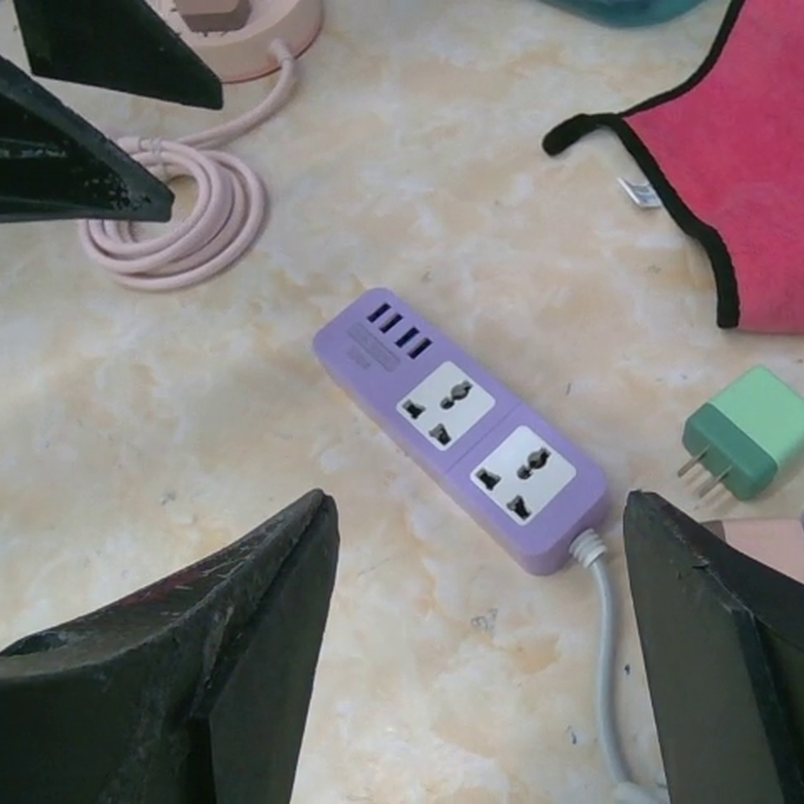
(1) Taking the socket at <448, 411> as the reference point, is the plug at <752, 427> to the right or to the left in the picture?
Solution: Right
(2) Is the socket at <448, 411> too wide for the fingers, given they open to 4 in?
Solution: No
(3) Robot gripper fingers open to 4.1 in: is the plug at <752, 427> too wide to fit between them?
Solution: No
